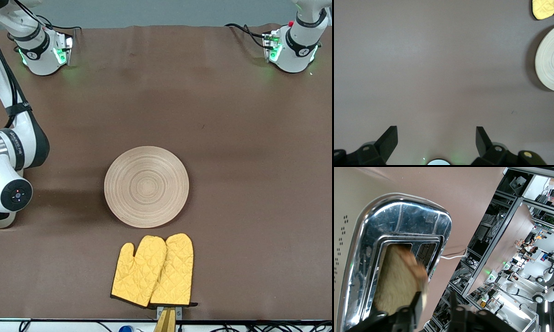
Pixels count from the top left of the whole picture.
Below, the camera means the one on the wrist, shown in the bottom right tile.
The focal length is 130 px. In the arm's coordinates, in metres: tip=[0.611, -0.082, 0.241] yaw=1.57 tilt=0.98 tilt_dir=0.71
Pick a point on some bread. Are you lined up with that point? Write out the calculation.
Bread: at (399, 280)
Going straight down, the gripper lands at: (427, 290)
Error right in the image ≈ -0.021 m
Error up in the image ≈ 0.013 m
Image right, in the arm's axes = (cos(yaw), sin(yaw)) = (cos(1.57), sin(1.57)) = (0.001, 1.000)
Image up, in the arm's axes = (-sin(yaw), cos(yaw)) = (-1.000, 0.001)
Move = error right × image right + error up × image up = -0.021 × (0.001, 1.000) + 0.013 × (-1.000, 0.001) = (-0.013, -0.021) m
New position = tip + move = (0.611, -0.082) + (-0.013, -0.021) = (0.598, -0.103) m
Distance to move = √((-0.013)² + (-0.021)²) = 0.025 m
Lined up (within 0.02 m)? 0.025 ≥ 0.02, so no
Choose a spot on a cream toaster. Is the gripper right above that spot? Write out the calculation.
Cream toaster: at (385, 218)
Going straight down, the gripper lands at: (427, 290)
Error right in the image ≈ -0.005 m
Error up in the image ≈ 0.088 m
Image right, in the arm's axes = (cos(yaw), sin(yaw)) = (cos(1.57), sin(1.57)) = (0.001, 1.000)
Image up, in the arm's axes = (-sin(yaw), cos(yaw)) = (-1.000, 0.001)
Move = error right × image right + error up × image up = -0.005 × (0.001, 1.000) + 0.088 × (-1.000, 0.001) = (-0.088, -0.005) m
New position = tip + move = (0.611, -0.082) + (-0.088, -0.005) = (0.523, -0.087) m
Distance to move = √((-0.088)² + (-0.005)²) = 0.088 m
Lined up (within 0.02 m)? 0.088 ≥ 0.02, so no
